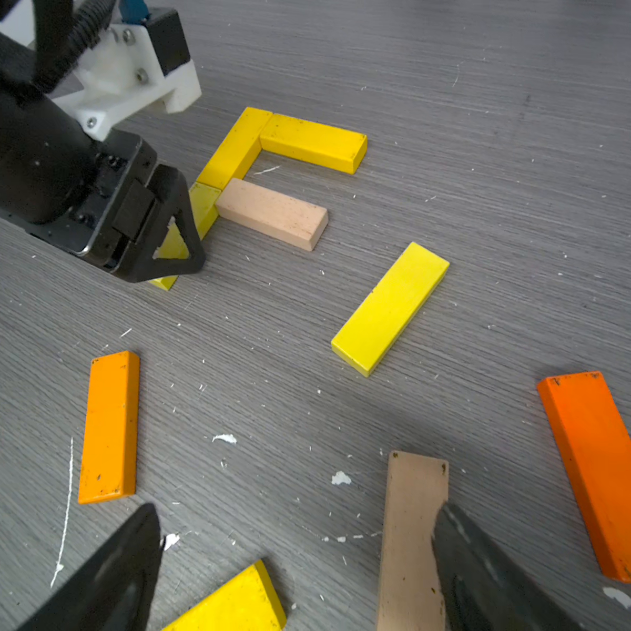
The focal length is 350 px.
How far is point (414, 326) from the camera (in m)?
0.233
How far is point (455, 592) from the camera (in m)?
0.083
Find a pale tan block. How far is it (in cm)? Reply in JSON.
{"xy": [267, 211], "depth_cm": 27.6}
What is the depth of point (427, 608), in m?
0.162
